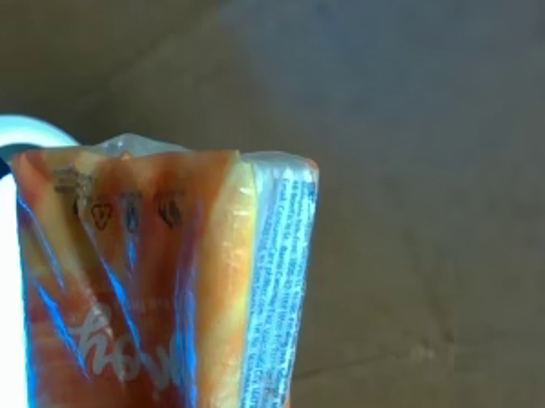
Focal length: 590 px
Operator: Which is further into the scene, the surface at column 420, row 142 or the surface at column 270, row 407?
Robot: the surface at column 420, row 142
Operator: Tell me the distance between the camera and the surface at column 259, row 11.
Robot: about 17.5 cm
Operator: Give the depth of the surface at column 494, row 139 relative to the camera.
Robot: about 17.6 cm
Operator: How far does the surface at column 434, row 407 lie from the point of view of this shot?
Robot: about 24.4 cm
